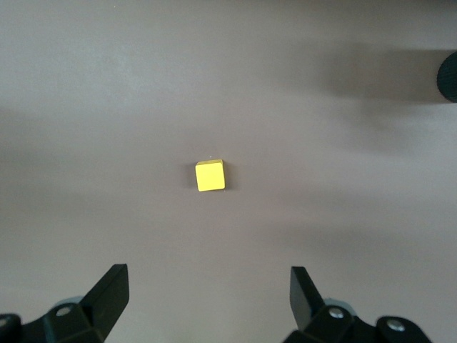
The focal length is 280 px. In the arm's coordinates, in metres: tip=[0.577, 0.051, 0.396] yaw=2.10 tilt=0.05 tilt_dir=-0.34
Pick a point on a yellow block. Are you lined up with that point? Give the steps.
Yellow block: pixel (208, 171)
Spot straight below the gripper: (230, 172)
Gap right in the image ≈ -0.039 m
Gap up in the image ≈ 0.010 m
Image right, in the arm's axes = (cos(yaw), sin(yaw)) = (cos(2.10), sin(2.10)) = (-0.505, 0.863)
Image up, in the arm's axes = (-sin(yaw), cos(yaw)) = (-0.863, -0.505)
Move = gap right × image right + gap up × image up = -0.039 × (-0.505, 0.863) + 0.010 × (-0.863, -0.505) = (0.011, -0.039) m
New position = tip + move = (0.577, 0.051) + (0.011, -0.039) = (0.588, 0.012) m
Distance to move = √(0.011² + (-0.039)²) = 0.041 m
Lined up (within 0.02 m)? 0.041 ≥ 0.02, so no
